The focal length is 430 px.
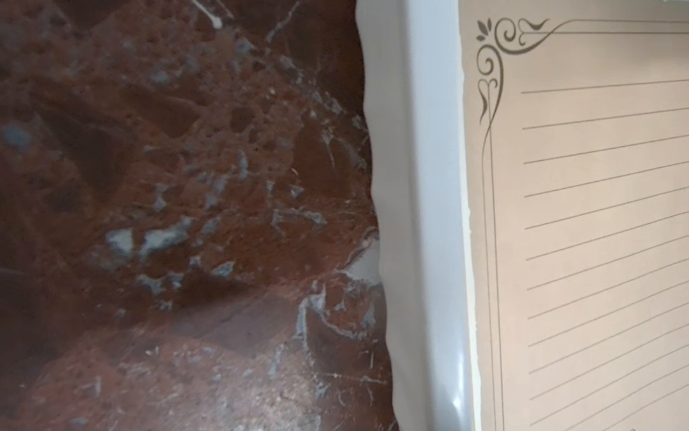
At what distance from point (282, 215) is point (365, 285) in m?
0.035

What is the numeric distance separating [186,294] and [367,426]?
0.077 metres

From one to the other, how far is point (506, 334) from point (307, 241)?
3.43 inches

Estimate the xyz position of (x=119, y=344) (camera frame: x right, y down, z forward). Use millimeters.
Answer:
(-59, 33, 127)

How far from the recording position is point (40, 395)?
0.123 meters

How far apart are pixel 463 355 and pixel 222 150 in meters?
0.084

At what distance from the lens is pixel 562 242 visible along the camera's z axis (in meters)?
0.162

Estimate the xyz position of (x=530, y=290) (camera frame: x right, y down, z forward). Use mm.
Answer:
(75, 29, 161)

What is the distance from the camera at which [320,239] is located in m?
0.139

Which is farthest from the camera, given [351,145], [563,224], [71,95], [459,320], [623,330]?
[623,330]

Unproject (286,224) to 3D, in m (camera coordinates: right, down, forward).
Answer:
(-0.016, 0.003, 0.135)

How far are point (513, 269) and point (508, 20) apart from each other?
8.5 cm

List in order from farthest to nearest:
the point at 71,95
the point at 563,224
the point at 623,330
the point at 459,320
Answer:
the point at 623,330 > the point at 563,224 > the point at 71,95 > the point at 459,320

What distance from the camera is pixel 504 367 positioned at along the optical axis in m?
0.163

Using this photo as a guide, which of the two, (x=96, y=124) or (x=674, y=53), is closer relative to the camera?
(x=96, y=124)

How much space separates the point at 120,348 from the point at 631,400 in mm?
219

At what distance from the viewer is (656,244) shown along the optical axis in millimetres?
179

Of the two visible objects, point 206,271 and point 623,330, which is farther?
point 623,330

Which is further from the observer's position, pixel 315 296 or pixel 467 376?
pixel 315 296

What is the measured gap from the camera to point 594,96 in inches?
6.17

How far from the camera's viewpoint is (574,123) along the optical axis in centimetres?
15.5

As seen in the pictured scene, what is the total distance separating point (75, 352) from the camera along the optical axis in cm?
12.4

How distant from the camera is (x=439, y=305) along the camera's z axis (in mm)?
80
